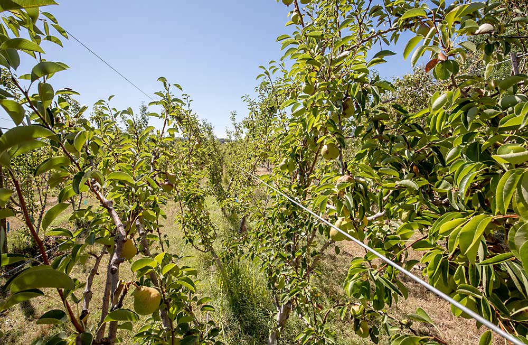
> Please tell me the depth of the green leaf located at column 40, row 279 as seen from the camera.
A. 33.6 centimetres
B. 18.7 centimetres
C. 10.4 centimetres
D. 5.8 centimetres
A
